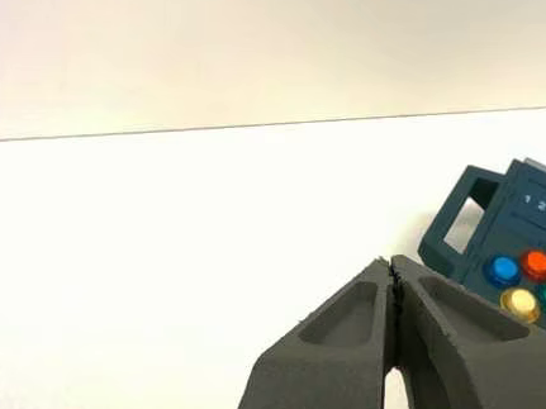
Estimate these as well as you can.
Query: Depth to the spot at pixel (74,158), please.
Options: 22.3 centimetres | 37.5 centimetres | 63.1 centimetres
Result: 63.1 centimetres
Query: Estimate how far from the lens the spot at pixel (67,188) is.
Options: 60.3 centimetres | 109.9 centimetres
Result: 60.3 centimetres
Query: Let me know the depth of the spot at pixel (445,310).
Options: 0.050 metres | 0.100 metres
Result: 0.100 metres
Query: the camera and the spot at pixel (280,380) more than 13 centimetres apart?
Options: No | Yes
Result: No
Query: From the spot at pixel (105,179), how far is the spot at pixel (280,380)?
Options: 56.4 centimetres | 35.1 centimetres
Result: 56.4 centimetres
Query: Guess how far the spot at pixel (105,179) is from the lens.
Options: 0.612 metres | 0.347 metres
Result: 0.612 metres
